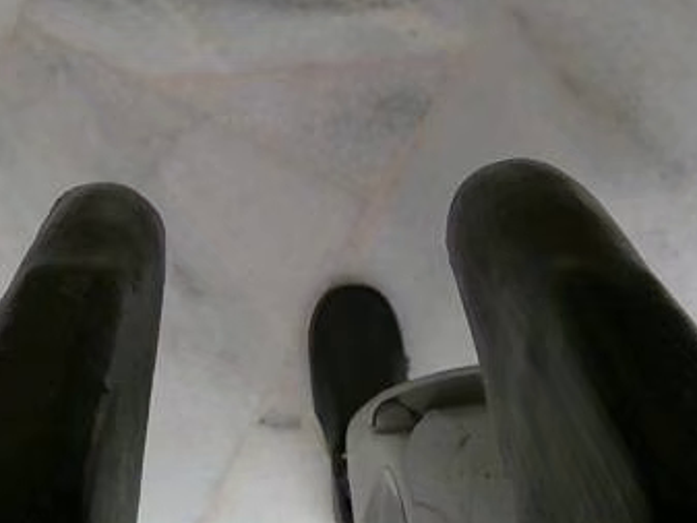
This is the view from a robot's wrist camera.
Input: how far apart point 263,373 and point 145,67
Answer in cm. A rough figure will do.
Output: 25 cm.
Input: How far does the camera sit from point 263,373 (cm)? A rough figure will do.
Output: 65 cm.
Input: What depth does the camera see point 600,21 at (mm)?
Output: 659 mm.
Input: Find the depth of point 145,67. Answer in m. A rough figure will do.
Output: 0.63 m.
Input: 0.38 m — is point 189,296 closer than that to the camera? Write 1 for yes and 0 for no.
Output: 0
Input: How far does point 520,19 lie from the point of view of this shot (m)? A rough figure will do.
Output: 0.65 m.
